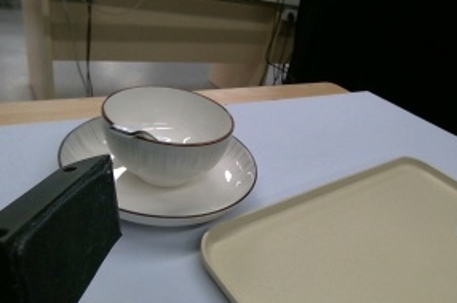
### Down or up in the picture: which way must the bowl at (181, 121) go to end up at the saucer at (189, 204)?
down

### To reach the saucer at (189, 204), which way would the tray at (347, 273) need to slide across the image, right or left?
left

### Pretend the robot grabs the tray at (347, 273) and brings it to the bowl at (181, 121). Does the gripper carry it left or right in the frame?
left

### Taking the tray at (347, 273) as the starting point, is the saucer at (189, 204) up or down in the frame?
up

